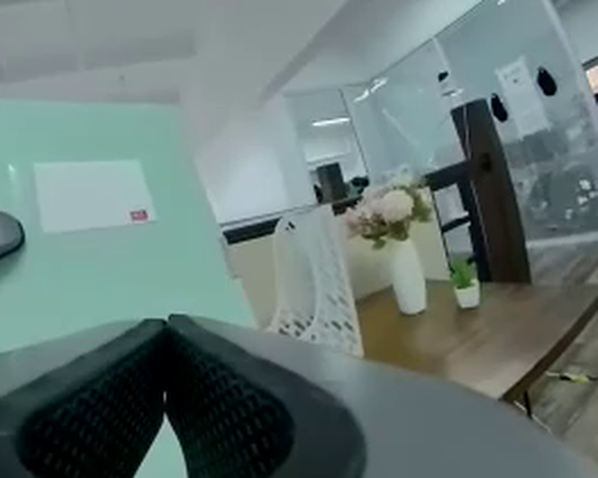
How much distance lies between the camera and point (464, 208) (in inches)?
64.71

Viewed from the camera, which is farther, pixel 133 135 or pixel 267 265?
pixel 267 265

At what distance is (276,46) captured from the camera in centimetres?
266.4

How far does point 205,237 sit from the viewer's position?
0.261 meters

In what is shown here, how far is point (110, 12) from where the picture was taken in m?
2.748

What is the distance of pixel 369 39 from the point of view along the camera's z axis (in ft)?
13.030

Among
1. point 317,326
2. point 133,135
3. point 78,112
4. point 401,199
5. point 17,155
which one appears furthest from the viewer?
point 401,199

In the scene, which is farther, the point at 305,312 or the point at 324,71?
the point at 324,71

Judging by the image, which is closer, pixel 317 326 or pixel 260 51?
pixel 317 326

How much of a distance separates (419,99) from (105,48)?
3.872 meters

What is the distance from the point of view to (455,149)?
3785 mm

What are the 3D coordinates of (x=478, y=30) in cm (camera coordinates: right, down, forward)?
(189.9, -185.2, 304.0)

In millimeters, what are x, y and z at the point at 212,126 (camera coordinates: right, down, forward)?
(-1126, -1519, 4424)

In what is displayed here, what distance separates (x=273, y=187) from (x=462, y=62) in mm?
2397

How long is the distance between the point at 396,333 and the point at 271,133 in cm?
316.7

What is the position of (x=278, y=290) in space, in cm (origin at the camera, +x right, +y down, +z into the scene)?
(-3.4, 8.9, 62.5)

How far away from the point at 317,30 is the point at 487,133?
4.336ft

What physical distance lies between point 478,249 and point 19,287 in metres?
1.812

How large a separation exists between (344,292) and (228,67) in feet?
11.643

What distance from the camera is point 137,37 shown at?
334.0 centimetres

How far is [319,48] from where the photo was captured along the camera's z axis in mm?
2531

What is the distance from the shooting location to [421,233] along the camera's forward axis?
1258mm

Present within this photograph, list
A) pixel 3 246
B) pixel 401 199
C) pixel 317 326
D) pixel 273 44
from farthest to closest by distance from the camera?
pixel 273 44 > pixel 401 199 > pixel 317 326 > pixel 3 246
